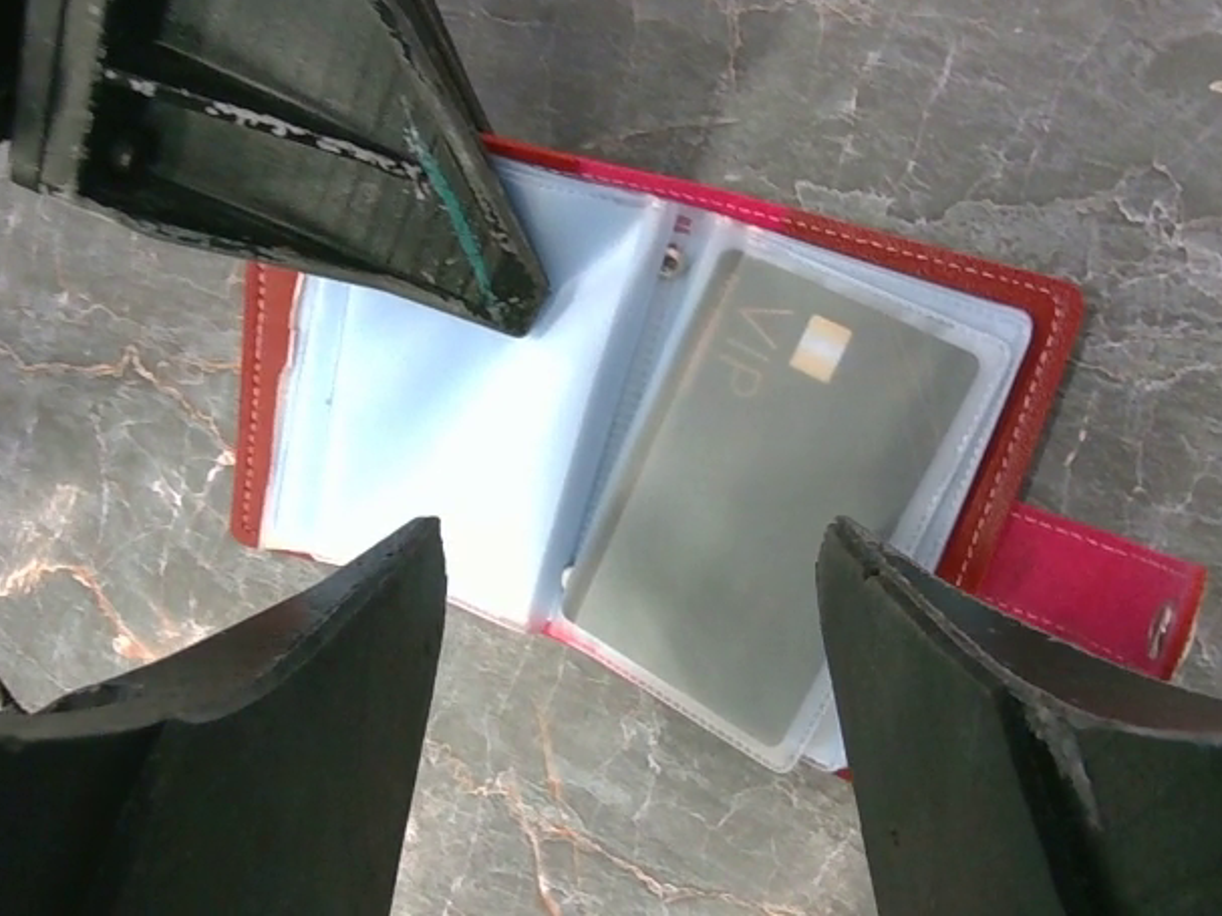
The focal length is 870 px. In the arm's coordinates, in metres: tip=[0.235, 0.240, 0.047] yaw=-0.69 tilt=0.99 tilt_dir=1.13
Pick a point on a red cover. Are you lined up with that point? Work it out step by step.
Red cover: pixel (1086, 584)
Going straight down, the gripper lands at: (690, 524)
Gap right in the image ≈ 0.075 m
Gap up in the image ≈ -0.009 m
Image right, in the arm's axes = (cos(yaw), sin(yaw)) = (cos(-0.69), sin(-0.69)) = (0.771, -0.637)
Image up, in the arm's axes = (-sin(yaw), cos(yaw)) = (0.637, 0.771)
Move = gap right · image right + gap up · image up = 0.075 · (0.771, -0.637) + (-0.009) · (0.637, 0.771) = (0.052, -0.055) m
Target = tip + move = (0.235, 0.240) + (0.052, -0.055) = (0.287, 0.185) m
Length of the move = √(0.052² + (-0.055)²) = 0.076 m
Lined up (within 0.02 m)? 0.076 ≥ 0.02, so no
